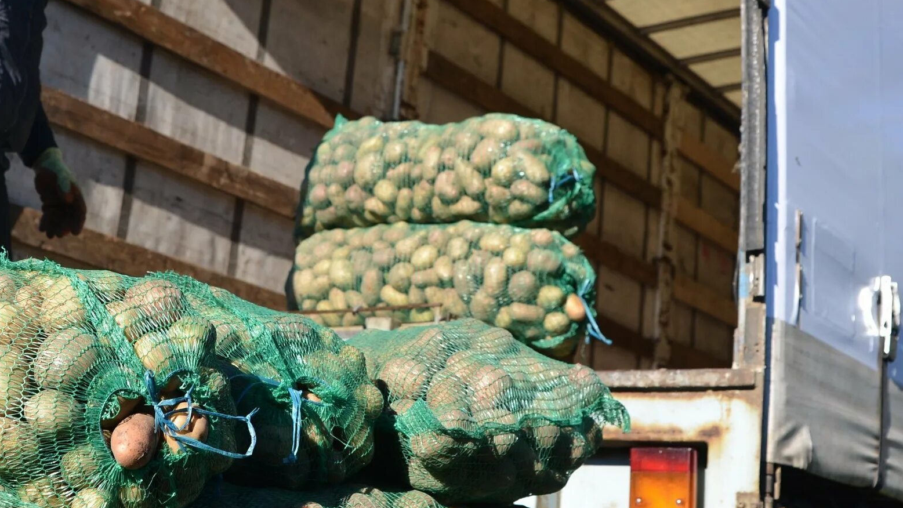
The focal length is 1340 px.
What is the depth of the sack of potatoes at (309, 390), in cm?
247.7
